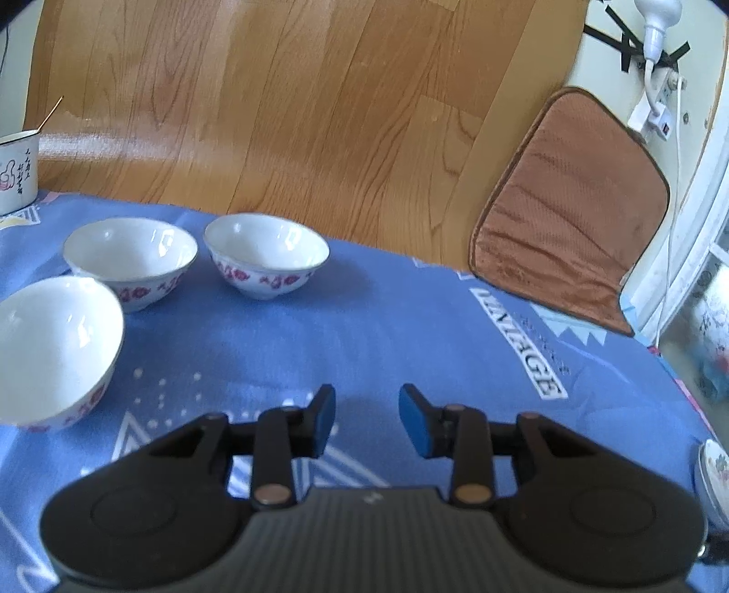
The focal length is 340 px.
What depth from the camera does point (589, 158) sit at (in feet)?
1.243

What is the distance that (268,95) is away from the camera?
0.322 metres

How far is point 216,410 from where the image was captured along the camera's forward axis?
0.148 metres

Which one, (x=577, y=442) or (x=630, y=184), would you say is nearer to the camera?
(x=577, y=442)

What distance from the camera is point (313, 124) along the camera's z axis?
13.88 inches

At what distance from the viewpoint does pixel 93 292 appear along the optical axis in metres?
0.125

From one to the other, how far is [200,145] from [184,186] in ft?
0.186

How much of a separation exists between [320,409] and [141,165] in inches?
15.92

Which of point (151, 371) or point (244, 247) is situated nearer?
point (151, 371)

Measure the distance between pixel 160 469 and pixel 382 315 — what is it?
21.6 cm

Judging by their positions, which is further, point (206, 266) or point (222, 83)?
point (222, 83)

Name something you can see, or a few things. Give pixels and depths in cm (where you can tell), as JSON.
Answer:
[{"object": "blue cloth", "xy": [387, 329], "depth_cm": 25.3}, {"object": "brown cushion", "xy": [570, 210], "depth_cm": 43.0}, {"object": "mug", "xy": [17, 171]}]

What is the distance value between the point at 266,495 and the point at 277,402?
113 millimetres

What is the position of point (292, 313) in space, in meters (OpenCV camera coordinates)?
(-0.055, 0.000, 0.230)

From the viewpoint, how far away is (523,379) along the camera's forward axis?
0.255 metres

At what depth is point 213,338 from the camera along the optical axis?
7.31 inches

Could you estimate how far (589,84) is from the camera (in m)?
0.328

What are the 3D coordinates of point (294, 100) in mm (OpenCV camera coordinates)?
(-91, -247, 331)
